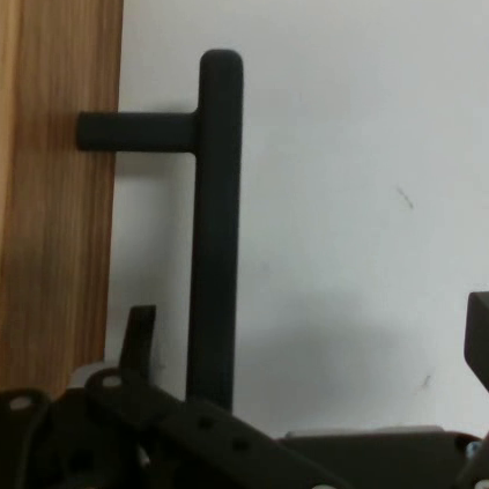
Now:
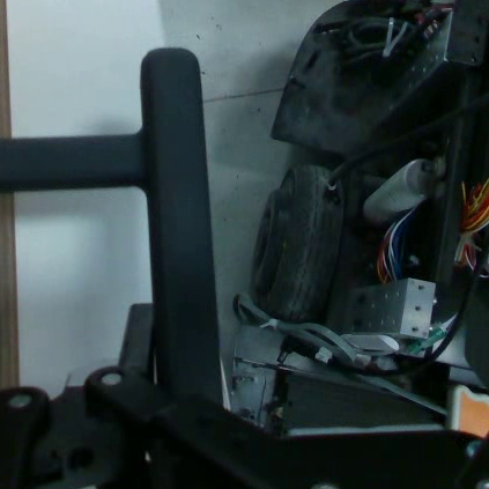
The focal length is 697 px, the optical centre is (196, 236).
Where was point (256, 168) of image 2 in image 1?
out of view
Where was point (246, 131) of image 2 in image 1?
out of view
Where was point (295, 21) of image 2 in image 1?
out of view
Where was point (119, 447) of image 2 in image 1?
moved
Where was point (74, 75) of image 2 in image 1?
out of view
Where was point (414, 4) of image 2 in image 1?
out of view
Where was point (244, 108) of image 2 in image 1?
out of view
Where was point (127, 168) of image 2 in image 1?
moved
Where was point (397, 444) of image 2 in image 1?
on the gripper
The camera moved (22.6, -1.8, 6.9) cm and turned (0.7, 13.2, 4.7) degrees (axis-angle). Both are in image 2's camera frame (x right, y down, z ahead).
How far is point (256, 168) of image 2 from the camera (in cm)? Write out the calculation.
In image 1: out of view, so can't triangulate
Depth by eye ≈ 76.9 cm
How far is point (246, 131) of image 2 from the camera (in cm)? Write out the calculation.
In image 1: out of view, so can't triangulate
Depth by eye ≈ 77.4 cm
